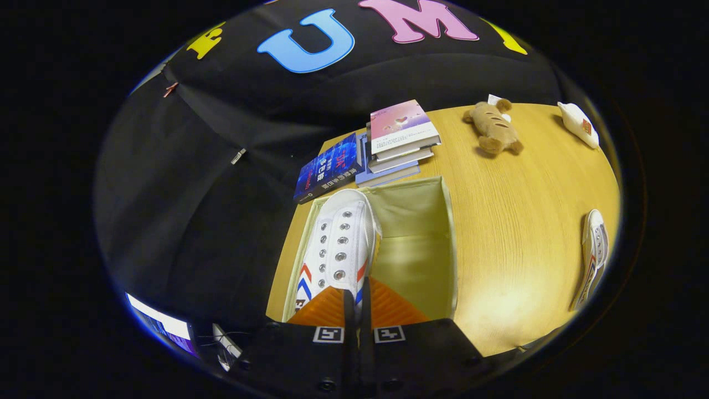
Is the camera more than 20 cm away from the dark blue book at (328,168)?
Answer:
Yes
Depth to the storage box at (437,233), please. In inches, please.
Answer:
12.0 in
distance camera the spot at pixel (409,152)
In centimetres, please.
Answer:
37.3 cm
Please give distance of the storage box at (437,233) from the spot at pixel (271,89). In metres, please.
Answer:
0.809 m
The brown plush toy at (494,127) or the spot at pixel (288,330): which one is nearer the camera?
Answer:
The spot at pixel (288,330)
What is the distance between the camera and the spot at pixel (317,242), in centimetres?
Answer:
16.2 cm
